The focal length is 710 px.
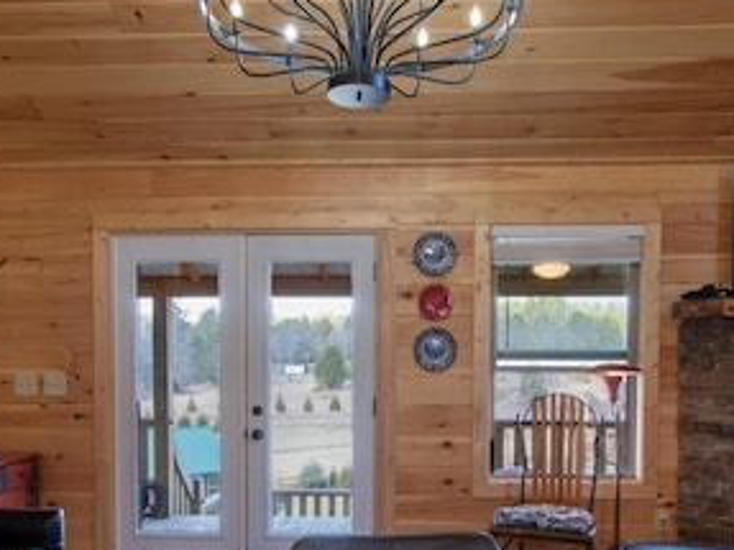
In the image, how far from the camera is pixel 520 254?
14.1 ft

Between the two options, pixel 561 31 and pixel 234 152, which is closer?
pixel 561 31

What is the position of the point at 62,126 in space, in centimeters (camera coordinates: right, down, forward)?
(-167, -79, 404)

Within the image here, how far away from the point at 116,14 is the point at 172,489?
2588 millimetres

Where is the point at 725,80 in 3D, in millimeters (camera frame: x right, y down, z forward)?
(1765, -935, 3627)

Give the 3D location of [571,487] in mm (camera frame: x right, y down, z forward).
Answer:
(1134, 1181, 3813)

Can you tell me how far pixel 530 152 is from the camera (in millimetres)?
4102

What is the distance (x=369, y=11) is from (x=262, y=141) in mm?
2349

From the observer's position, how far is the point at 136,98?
12.6 feet

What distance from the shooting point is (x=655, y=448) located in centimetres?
396

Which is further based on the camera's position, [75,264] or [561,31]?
[75,264]

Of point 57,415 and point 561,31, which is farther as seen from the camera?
point 57,415

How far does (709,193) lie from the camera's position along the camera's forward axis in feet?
13.5

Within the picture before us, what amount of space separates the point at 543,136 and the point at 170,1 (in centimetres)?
201

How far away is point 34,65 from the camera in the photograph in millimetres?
3688

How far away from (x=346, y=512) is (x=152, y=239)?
200 cm

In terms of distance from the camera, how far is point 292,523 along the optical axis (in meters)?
4.10

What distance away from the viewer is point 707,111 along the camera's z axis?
150 inches

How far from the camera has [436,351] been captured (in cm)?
408

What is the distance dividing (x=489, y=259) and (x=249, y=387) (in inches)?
62.7

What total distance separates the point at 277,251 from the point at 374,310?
671 millimetres
